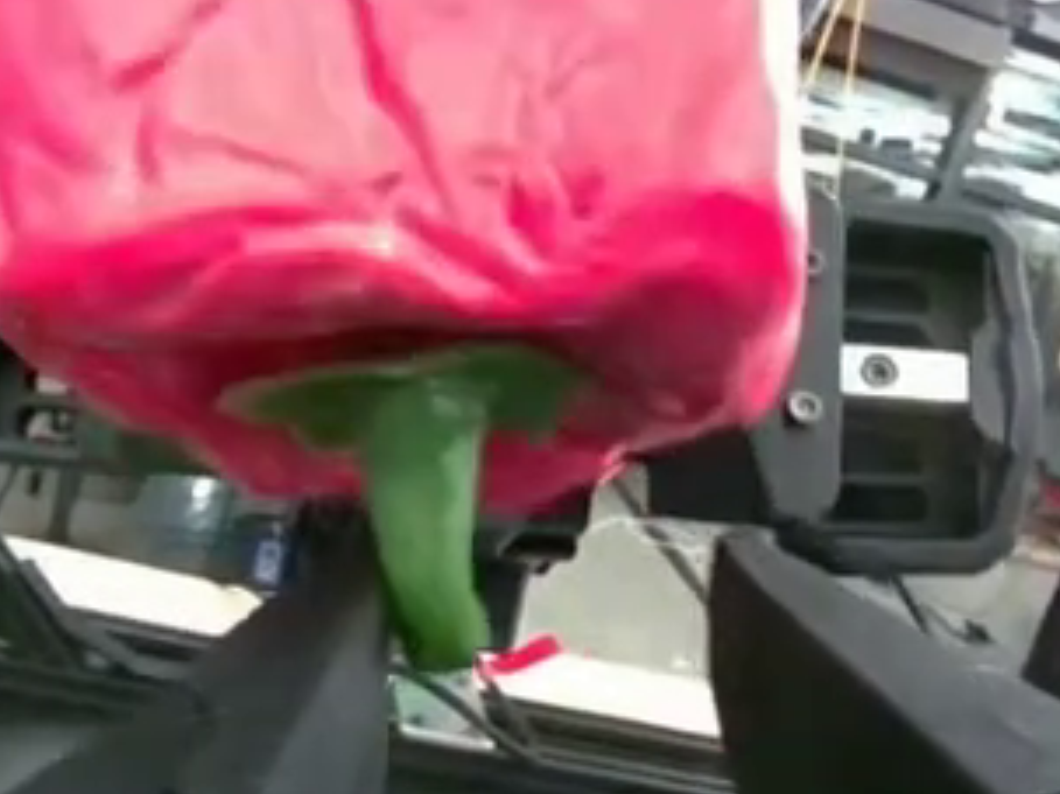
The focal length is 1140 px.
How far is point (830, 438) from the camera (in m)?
0.174
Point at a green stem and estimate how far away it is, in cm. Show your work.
Position in the image: (418, 536)
Edge pixels: (369, 520), (578, 379)
Apparent span = sqrt((578 - 369)^2 + (520 - 379)^2) = 252 px
Real span ≈ 2.1 cm
Distance from the camera = focal length * real span / apparent span = 1140 * 2.1 / 252 = 9.5 cm
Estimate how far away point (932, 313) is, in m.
0.201
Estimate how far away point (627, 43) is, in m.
0.081
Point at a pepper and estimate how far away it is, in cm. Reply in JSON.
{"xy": [369, 96], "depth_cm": 8.0}
